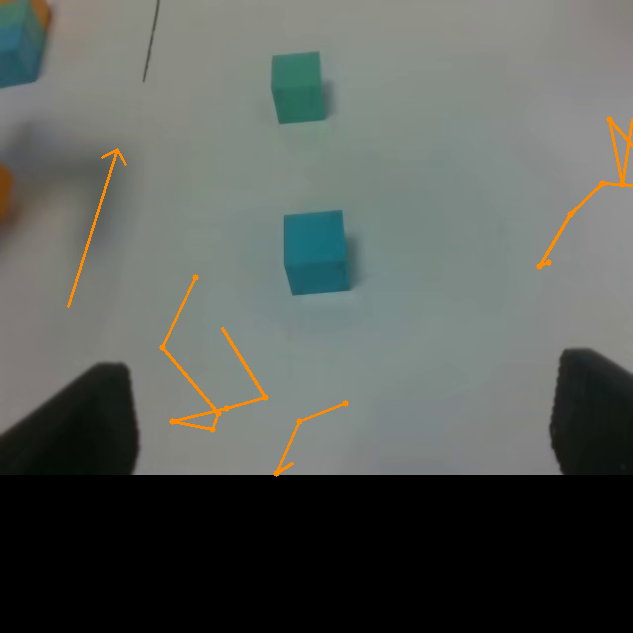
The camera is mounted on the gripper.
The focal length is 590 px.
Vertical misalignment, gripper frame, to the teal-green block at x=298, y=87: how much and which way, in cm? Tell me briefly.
Around 0.5 centimeters up, I think.
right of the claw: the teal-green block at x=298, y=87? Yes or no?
no
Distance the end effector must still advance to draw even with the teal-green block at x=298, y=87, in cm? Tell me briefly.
Approx. 39.2 centimeters.
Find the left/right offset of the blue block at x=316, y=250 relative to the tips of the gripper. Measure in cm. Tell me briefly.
Roughly 0.2 centimeters left.
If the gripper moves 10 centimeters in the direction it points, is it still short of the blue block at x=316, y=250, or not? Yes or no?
yes
